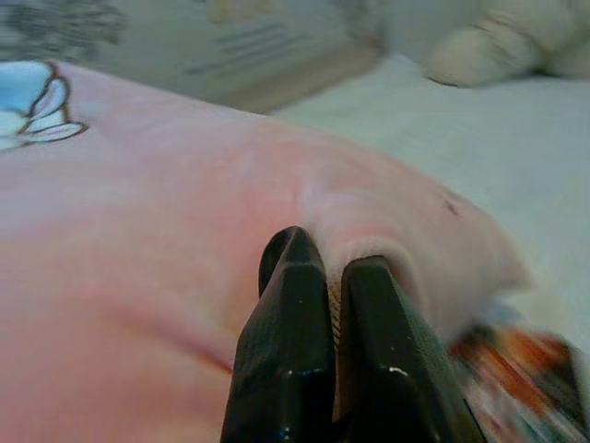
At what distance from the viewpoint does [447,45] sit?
914mm

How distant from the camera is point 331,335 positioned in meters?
0.062

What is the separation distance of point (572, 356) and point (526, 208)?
21.9 cm

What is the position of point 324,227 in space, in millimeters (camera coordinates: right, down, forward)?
(8, 2, 91)

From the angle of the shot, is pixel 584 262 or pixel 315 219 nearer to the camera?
pixel 315 219

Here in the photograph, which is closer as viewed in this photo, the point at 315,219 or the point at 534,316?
the point at 315,219

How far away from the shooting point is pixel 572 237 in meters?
0.407

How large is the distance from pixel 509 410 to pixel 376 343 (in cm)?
26.8

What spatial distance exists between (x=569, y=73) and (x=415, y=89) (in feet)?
1.203

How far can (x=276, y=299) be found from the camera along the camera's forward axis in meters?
0.068

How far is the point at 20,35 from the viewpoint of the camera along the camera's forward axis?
0.516m

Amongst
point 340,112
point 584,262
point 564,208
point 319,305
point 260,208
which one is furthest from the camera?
point 340,112

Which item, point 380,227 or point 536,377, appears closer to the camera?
point 380,227

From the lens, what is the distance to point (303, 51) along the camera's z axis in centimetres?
93.0

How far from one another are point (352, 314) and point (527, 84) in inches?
39.77

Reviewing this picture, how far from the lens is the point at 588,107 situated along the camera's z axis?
2.426 ft

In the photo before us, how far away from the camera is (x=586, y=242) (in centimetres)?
39.9

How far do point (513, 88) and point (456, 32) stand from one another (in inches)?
7.95

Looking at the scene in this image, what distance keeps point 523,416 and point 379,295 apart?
26.4 cm

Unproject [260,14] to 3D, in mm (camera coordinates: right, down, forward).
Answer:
(-73, -454, 825)

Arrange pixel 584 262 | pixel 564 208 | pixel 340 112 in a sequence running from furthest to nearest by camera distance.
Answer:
pixel 340 112
pixel 564 208
pixel 584 262

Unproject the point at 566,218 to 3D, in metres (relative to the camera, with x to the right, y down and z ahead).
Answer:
(0.318, -0.002, 0.436)

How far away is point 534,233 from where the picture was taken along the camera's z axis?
16.47 inches
